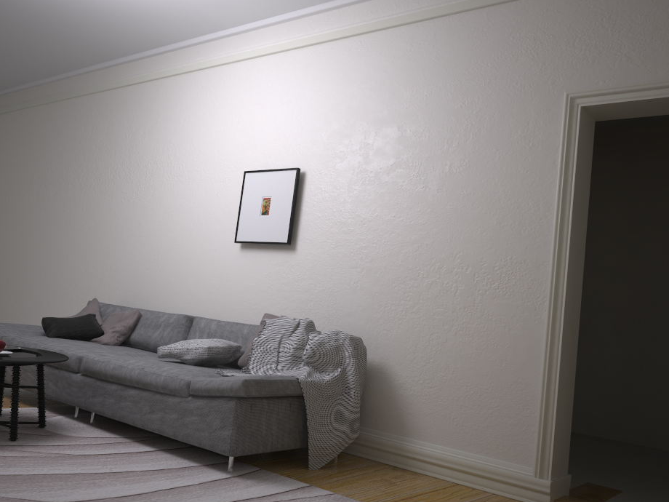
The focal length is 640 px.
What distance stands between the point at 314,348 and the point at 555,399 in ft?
4.57

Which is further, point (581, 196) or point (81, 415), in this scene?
point (81, 415)

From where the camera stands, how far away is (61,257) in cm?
677

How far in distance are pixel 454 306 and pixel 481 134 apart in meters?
1.07

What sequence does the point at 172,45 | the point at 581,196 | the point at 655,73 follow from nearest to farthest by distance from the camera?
the point at 655,73 → the point at 581,196 → the point at 172,45

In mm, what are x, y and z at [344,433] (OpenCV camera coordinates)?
(58, 1057, 3727)

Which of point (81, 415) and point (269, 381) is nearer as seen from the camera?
point (269, 381)

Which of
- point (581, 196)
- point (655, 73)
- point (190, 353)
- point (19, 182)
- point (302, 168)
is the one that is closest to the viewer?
point (655, 73)

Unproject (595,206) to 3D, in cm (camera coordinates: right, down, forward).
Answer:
(276, -47, 676)

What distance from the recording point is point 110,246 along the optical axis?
20.5ft

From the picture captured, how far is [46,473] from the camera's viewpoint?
2.93 metres

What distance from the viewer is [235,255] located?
16.8ft

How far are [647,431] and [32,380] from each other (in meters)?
5.41

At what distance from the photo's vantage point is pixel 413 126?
14.0 feet

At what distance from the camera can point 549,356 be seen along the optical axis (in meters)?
3.44

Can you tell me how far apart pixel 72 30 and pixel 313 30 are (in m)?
2.51

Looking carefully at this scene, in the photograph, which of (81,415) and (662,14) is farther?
(81,415)

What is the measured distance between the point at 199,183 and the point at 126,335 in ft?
4.60

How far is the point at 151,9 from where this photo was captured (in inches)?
211

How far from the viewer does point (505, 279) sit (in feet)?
12.1

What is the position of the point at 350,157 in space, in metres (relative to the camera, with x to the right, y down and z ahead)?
(0.11, -0.66, 4.56)

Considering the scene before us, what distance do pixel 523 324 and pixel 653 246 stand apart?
3.51 m

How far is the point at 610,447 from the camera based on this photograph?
5.76 m
